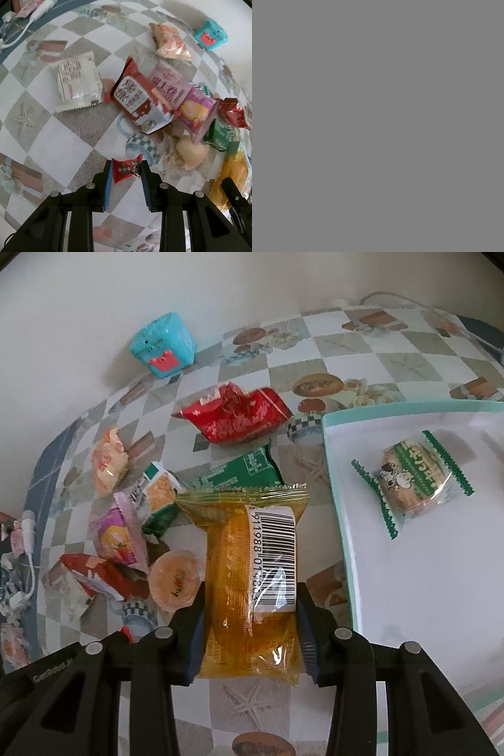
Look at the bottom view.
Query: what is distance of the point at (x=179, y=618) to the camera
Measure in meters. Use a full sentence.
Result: Relative to the camera, the point at (x=179, y=618) sits at a depth of 0.083 meters.
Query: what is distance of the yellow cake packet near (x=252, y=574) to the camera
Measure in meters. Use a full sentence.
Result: Relative to the camera, the yellow cake packet near (x=252, y=574) sits at a depth of 0.099 meters.
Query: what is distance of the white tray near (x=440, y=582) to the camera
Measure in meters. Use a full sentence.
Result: Relative to the camera, the white tray near (x=440, y=582) sits at a depth of 0.121 meters.
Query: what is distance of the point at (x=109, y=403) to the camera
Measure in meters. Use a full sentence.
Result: Relative to the camera, the point at (x=109, y=403) sits at a depth of 0.398 meters.
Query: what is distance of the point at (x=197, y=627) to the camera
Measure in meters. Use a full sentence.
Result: Relative to the camera, the point at (x=197, y=627) sits at a depth of 0.080 meters.
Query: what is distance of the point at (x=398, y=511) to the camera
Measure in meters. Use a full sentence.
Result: Relative to the camera, the point at (x=398, y=511) sits at a depth of 0.141 meters.
